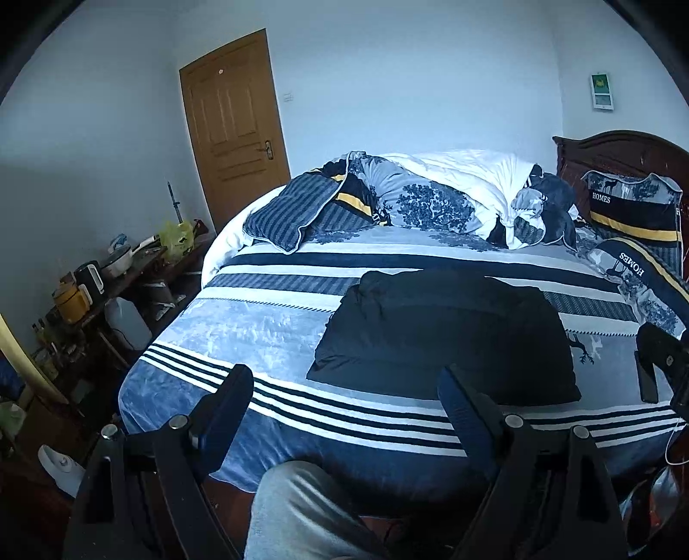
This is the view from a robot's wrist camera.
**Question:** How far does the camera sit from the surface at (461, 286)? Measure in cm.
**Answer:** I'd estimate 52.1 cm.

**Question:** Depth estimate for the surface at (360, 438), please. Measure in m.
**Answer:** Its depth is about 0.400 m.

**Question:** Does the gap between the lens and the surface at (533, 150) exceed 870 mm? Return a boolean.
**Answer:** True

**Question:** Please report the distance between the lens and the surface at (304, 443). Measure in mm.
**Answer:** Estimated at 401 mm.

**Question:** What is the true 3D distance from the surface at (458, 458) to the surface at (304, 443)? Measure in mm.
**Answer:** Around 259 mm, point to point.

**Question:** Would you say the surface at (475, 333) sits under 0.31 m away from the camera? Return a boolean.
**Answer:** False

